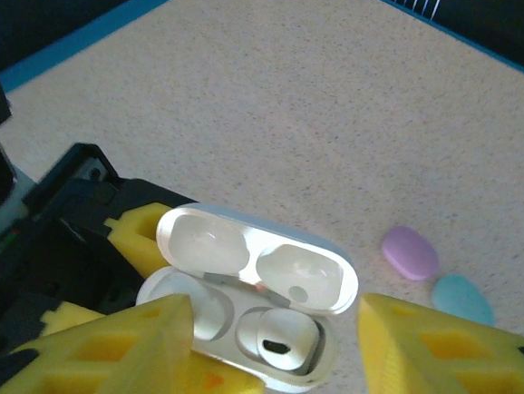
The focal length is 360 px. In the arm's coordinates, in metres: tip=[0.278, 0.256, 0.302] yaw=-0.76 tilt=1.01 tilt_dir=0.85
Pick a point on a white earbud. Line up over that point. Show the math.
White earbud: pixel (286, 339)
Where the gripper would land: (275, 314)
Gap right in the picture ≈ 0.003 m
Gap up in the picture ≈ -0.006 m
Picture right, in the arm's axes = (cos(yaw), sin(yaw)) = (cos(-0.76), sin(-0.76)) = (0.725, -0.689)
Picture up, in the arm's axes = (-sin(yaw), cos(yaw)) = (0.689, 0.725)
Move = gap right * picture right + gap up * picture up = 0.003 * (0.725, -0.689) + (-0.006) * (0.689, 0.725) = (-0.002, -0.006) m
Goal = tip + move = (0.278, 0.256) + (-0.002, -0.006) = (0.276, 0.250) m
Distance to move = sqrt((-0.002)^2 + (-0.006)^2) = 0.006 m
Lined up before the move (within 0.02 m)? 0.006 < 0.02, so yes
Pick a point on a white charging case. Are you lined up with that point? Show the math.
White charging case: pixel (249, 308)
Where the gripper would land: (275, 314)
Gap right in the picture ≈ -0.006 m
Gap up in the picture ≈ 0.002 m
Picture right, in the arm's axes = (cos(yaw), sin(yaw)) = (cos(-0.76), sin(-0.76)) = (0.725, -0.689)
Picture up, in the arm's axes = (-sin(yaw), cos(yaw)) = (0.689, 0.725)
Move = gap right * picture right + gap up * picture up = -0.006 * (0.725, -0.689) + 0.002 * (0.689, 0.725) = (-0.003, 0.006) m
Goal = tip + move = (0.278, 0.256) + (-0.003, 0.006) = (0.275, 0.262) m
Distance to move = sqrt((-0.003)^2 + 0.006^2) = 0.007 m
Lined up (within 0.02 m)? 0.007 < 0.02, so yes
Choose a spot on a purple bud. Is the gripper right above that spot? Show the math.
Purple bud: pixel (410, 253)
Where the gripper would land: (275, 314)
Gap right in the picture ≈ 0.123 m
Gap up in the picture ≈ 0.104 m
Picture right, in the arm's axes = (cos(yaw), sin(yaw)) = (cos(-0.76), sin(-0.76)) = (0.725, -0.689)
Picture up, in the arm's axes = (-sin(yaw), cos(yaw)) = (0.689, 0.725)
Move = gap right * picture right + gap up * picture up = 0.123 * (0.725, -0.689) + 0.104 * (0.689, 0.725) = (0.161, -0.009) m
Goal = tip + move = (0.278, 0.256) + (0.161, -0.009) = (0.439, 0.247) m
Distance to move = sqrt(0.161^2 + (-0.009)^2) = 0.161 m
Lined up (within 0.02 m)? 0.161 >= 0.02, so no
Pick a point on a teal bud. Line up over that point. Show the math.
Teal bud: pixel (462, 299)
Where the gripper would land: (275, 314)
Gap right in the picture ≈ 0.163 m
Gap up in the picture ≈ 0.059 m
Picture right, in the arm's axes = (cos(yaw), sin(yaw)) = (cos(-0.76), sin(-0.76)) = (0.725, -0.689)
Picture up, in the arm's axes = (-sin(yaw), cos(yaw)) = (0.689, 0.725)
Move = gap right * picture right + gap up * picture up = 0.163 * (0.725, -0.689) + 0.059 * (0.689, 0.725) = (0.159, -0.070) m
Goal = tip + move = (0.278, 0.256) + (0.159, -0.070) = (0.437, 0.186) m
Distance to move = sqrt(0.159^2 + (-0.070)^2) = 0.174 m
Lined up before the move (within 0.02 m)? 0.174 >= 0.02, so no
